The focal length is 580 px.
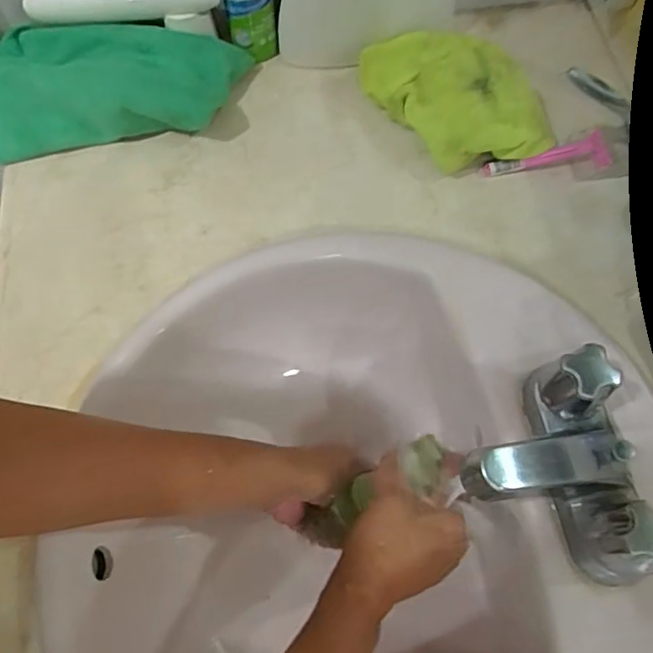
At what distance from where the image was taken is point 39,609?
0.394 meters

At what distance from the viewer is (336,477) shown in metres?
0.434

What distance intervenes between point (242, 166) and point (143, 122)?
10.2 cm

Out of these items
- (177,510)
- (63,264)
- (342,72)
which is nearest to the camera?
(177,510)

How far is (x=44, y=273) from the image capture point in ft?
1.679

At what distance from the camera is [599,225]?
529 millimetres

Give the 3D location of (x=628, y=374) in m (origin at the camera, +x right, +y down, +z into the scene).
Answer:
(0.226, 0.036, 0.435)

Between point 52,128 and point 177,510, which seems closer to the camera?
point 177,510

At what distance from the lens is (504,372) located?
44.8 centimetres

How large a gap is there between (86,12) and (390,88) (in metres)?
0.300

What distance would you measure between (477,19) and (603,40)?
13.5cm

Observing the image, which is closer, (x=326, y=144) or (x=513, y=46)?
(x=326, y=144)

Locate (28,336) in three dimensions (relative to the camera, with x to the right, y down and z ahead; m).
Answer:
(-0.249, 0.009, 0.484)

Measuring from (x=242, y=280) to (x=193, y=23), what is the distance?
27.1cm

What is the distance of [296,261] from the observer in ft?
1.616

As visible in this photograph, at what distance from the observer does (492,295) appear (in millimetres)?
465

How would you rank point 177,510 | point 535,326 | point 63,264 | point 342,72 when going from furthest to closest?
point 342,72 → point 63,264 → point 535,326 → point 177,510

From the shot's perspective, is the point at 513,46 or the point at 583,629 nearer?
the point at 583,629

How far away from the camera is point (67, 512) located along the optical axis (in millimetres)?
330

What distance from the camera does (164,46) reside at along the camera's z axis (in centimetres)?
56.3

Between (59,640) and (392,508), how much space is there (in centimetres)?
23.9

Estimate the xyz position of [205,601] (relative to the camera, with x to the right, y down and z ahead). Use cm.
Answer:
(-10.0, 22.6, 47.7)

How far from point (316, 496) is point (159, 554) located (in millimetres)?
149
